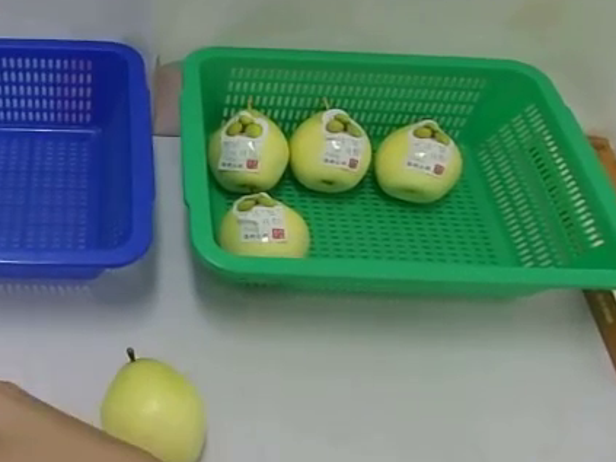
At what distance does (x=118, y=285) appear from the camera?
0.592m

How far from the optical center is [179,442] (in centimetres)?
47.2

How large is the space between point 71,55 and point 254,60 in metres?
0.176

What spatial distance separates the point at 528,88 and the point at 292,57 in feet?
0.740

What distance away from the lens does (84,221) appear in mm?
623

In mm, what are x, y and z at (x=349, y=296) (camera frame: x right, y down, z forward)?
(35, 64, 652)

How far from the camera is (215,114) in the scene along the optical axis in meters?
0.687

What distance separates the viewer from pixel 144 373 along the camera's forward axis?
0.500 metres

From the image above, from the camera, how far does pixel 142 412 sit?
0.476 metres

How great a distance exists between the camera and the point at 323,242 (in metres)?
0.680

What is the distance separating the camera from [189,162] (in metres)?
0.571

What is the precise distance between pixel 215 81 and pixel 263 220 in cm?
18.3

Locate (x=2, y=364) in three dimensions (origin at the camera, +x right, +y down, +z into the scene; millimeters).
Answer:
(-244, 124, 529)

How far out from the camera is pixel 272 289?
63.6 centimetres

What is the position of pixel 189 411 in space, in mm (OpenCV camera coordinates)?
(-82, 141, 494)
